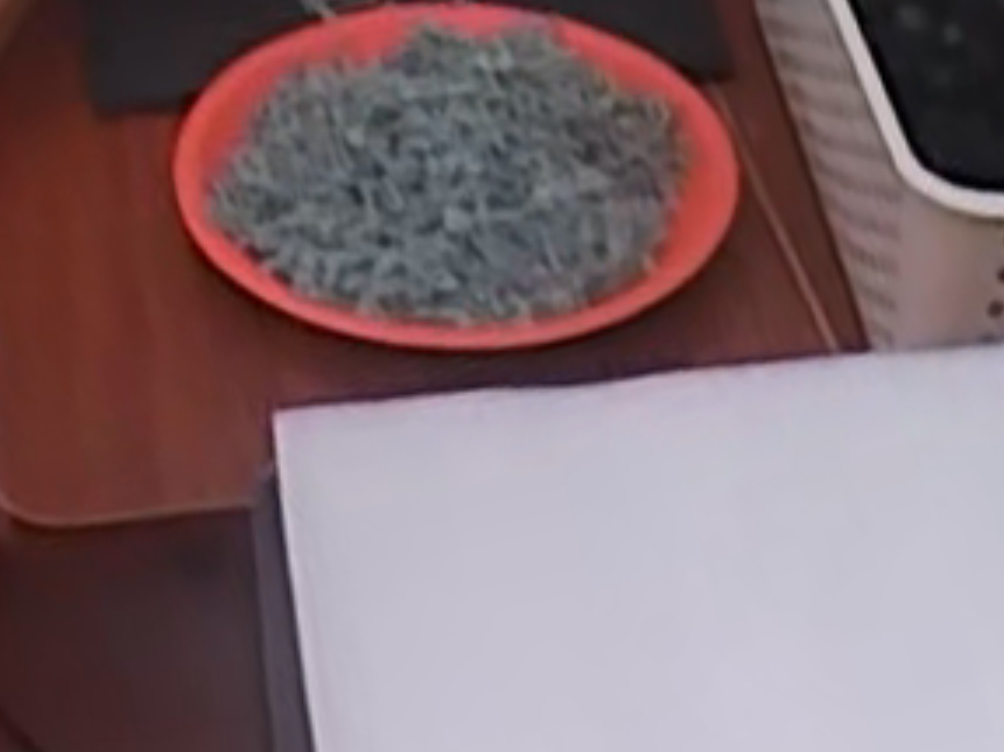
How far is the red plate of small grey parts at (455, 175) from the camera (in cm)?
83.5
